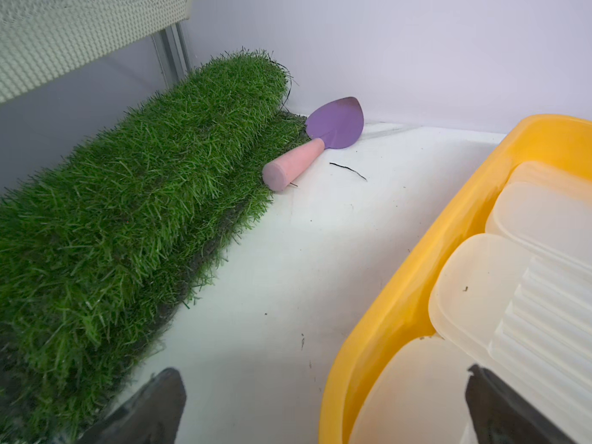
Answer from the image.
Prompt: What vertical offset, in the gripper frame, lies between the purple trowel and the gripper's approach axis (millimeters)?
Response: 28 up

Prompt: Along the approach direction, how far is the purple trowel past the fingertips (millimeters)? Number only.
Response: 326

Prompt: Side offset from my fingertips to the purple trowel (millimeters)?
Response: 6 to the right

